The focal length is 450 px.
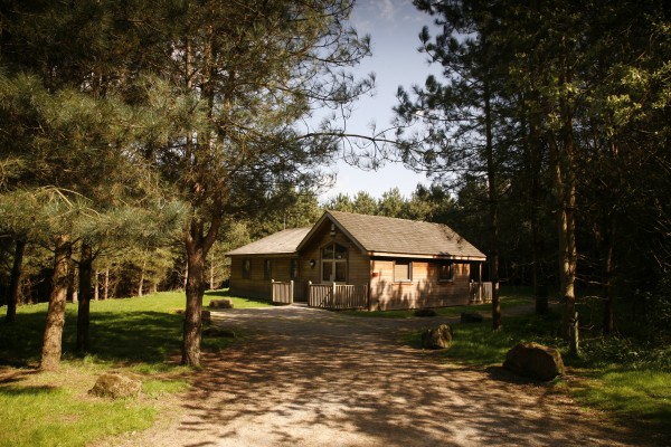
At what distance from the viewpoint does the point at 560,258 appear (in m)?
10.6

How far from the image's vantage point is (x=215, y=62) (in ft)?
29.5

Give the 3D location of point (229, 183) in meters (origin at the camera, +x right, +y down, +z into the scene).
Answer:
(-2.21, -0.83, 9.30)

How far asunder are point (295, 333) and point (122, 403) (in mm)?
7873

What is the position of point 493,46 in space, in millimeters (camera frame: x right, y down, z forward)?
(4344, -4866, 12227)

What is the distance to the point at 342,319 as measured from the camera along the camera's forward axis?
18.5m

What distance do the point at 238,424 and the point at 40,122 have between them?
5.17 m

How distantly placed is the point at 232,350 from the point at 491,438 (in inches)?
297

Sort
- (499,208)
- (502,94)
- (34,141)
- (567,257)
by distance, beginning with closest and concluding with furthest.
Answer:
(34,141)
(567,257)
(502,94)
(499,208)

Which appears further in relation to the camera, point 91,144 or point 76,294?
point 76,294

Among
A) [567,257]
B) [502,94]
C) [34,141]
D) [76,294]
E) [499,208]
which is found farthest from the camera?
[76,294]

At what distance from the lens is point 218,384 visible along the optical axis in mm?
8391

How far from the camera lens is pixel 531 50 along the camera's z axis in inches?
371

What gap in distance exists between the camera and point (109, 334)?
42.6 ft

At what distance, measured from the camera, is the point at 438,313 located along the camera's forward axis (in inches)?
850

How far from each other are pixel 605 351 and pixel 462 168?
21.4ft

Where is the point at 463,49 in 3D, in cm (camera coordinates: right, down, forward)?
(378, -513, 1315)

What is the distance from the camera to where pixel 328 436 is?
5883mm

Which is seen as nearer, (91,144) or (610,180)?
(91,144)

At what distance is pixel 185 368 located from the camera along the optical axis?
30.8 feet

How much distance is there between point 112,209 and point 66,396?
3.25 metres

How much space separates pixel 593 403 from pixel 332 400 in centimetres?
421
